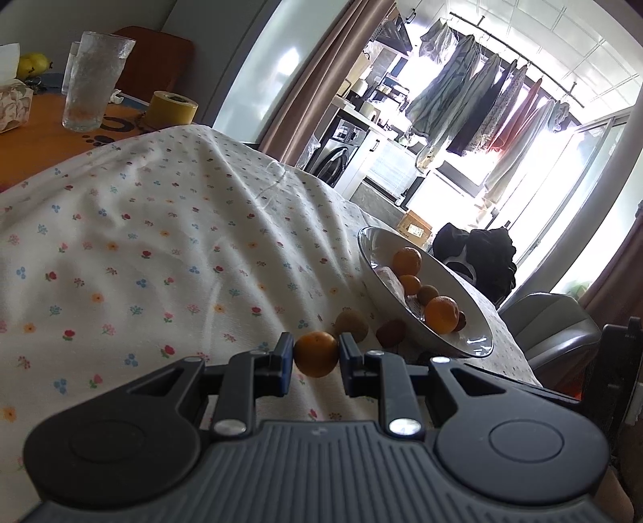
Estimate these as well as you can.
1. How wide must the gripper open to fit around the dark red fruit seen at (391, 332), in cm? Round it. Leave out the unit.
3
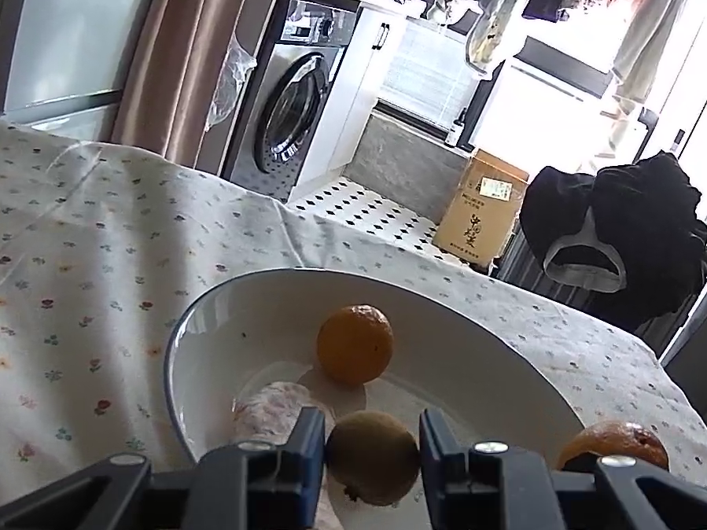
2. How wide must the gripper open to fit around the smaller round orange mandarin seen at (355, 344), in cm? Round it. Leave out the unit.
4
